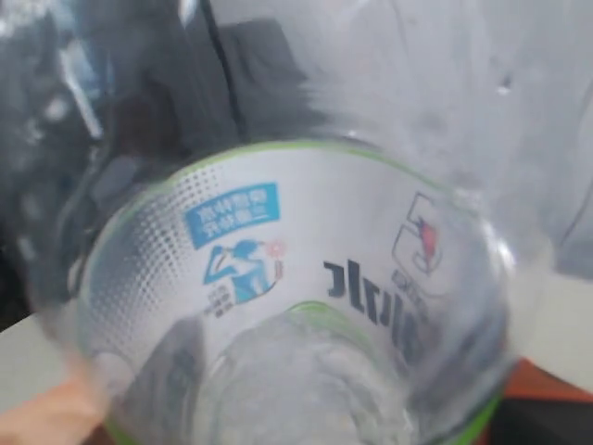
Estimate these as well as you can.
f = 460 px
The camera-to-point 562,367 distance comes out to 42.2 centimetres.
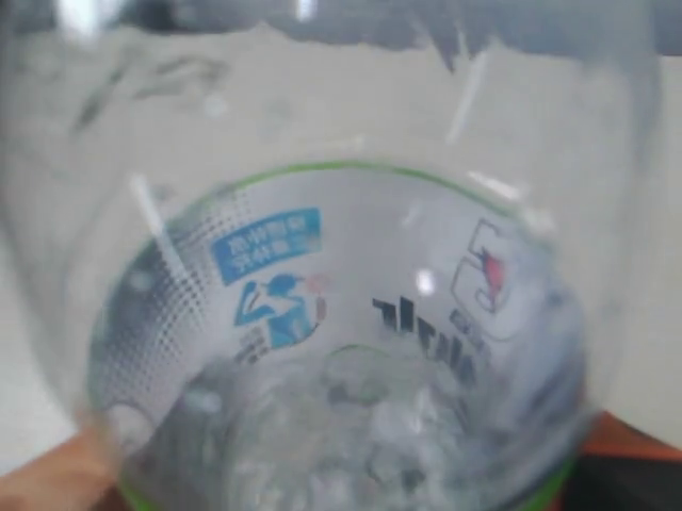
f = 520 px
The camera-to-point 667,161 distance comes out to 38.5 centimetres.
